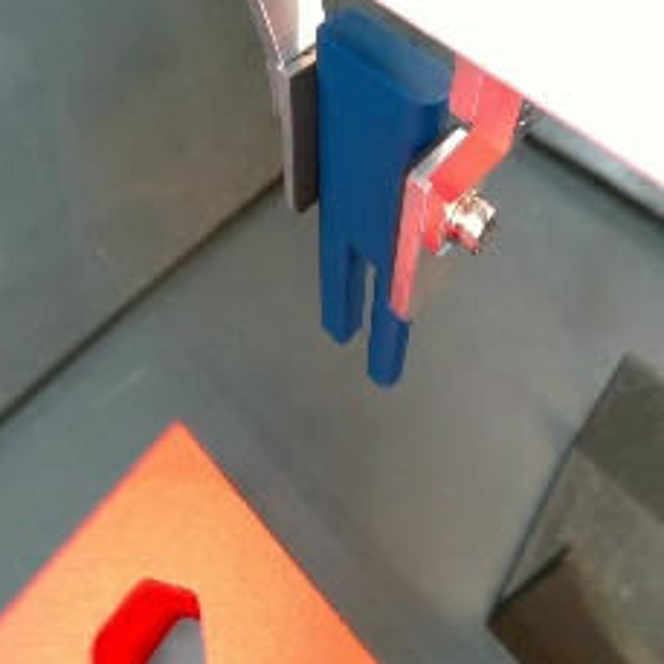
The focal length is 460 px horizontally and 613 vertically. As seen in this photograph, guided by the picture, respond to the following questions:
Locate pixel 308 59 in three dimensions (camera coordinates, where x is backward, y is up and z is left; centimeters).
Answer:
(-12.8, 5.8, 0.7)

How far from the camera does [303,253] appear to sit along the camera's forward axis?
274mm

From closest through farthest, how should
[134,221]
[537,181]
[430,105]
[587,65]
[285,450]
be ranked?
[587,65] → [430,105] → [285,450] → [134,221] → [537,181]

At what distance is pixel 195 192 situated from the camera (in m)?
0.262

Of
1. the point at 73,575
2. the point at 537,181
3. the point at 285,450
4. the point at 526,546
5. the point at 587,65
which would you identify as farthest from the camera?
the point at 537,181

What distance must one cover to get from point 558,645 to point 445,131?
13.1 cm

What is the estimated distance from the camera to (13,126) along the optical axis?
8.34 inches

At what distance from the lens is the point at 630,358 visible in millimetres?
201

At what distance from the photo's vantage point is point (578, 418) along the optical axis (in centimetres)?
22.9

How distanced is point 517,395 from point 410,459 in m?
0.064

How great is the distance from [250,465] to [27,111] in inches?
6.55

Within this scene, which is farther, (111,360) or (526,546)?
(111,360)

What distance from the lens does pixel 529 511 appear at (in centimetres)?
20.8

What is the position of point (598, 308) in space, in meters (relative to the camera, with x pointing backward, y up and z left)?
(-0.260, 0.010, -0.154)

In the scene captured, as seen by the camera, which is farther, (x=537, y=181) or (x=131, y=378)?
(x=537, y=181)

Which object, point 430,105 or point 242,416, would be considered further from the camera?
point 242,416

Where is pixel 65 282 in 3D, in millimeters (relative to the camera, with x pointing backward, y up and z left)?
(-227, 19, 135)

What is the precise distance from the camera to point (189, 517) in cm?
15.4

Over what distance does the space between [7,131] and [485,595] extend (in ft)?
0.878

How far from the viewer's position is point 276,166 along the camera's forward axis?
0.291 meters

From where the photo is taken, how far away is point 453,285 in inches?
10.45

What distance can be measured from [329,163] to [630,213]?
0.249 meters

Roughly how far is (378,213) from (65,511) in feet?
0.569
